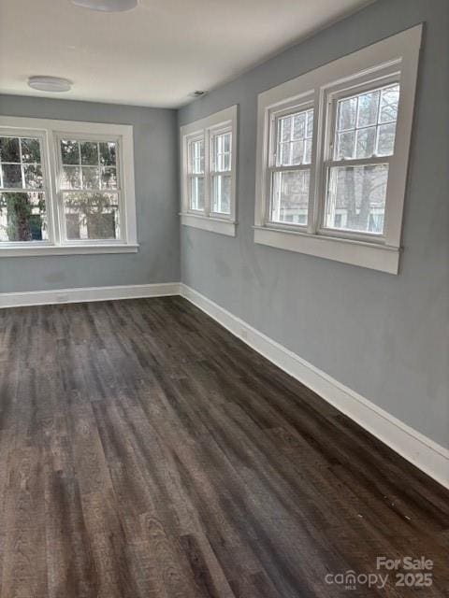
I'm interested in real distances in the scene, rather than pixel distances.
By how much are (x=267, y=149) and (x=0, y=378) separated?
2.87 m

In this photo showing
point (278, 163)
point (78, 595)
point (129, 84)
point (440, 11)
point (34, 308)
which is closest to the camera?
point (78, 595)

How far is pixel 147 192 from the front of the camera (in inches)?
233

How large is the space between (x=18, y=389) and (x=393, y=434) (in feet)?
8.66

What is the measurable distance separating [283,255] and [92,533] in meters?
2.44

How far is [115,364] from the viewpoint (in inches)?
148

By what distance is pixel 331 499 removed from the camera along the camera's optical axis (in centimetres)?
213

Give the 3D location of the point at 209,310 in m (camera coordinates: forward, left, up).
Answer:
(5.32, 0.19, -0.14)

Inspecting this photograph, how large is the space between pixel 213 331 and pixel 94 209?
97.0 inches

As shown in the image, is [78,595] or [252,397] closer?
[78,595]

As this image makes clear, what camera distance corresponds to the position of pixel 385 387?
2609 millimetres

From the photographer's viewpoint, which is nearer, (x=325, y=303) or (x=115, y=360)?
(x=325, y=303)

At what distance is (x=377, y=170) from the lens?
261cm

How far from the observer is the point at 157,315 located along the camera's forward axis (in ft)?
17.4

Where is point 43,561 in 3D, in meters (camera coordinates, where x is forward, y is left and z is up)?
(1.76, 0.73, -1.06)

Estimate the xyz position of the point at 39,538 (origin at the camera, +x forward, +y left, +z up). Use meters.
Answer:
(1.87, 0.79, -1.03)

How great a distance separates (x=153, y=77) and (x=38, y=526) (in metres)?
3.86

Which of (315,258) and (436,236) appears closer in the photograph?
(436,236)

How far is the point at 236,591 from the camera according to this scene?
5.33 ft

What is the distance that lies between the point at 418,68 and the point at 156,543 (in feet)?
8.39

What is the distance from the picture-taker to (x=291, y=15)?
2680 mm

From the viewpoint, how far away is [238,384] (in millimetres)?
3426

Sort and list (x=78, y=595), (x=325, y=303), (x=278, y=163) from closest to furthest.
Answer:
(x=78, y=595)
(x=325, y=303)
(x=278, y=163)
